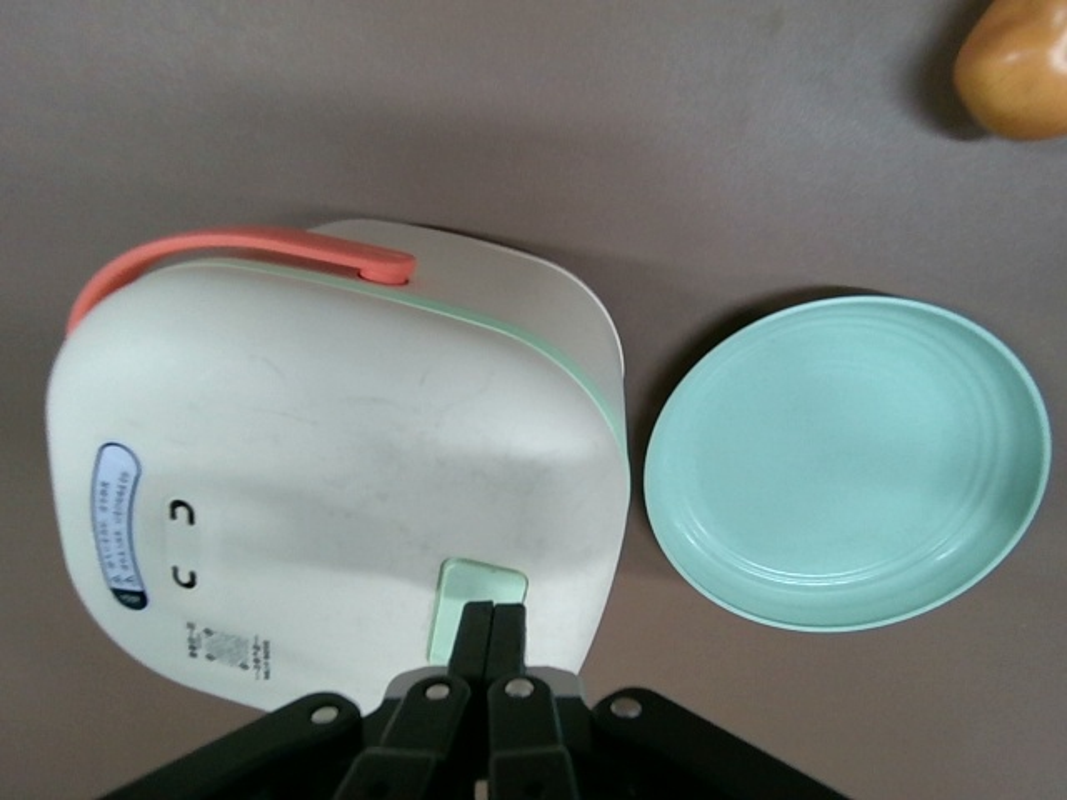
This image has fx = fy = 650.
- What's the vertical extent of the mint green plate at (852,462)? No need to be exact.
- 2 centimetres
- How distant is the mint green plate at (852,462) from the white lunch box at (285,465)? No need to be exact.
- 29 centimetres
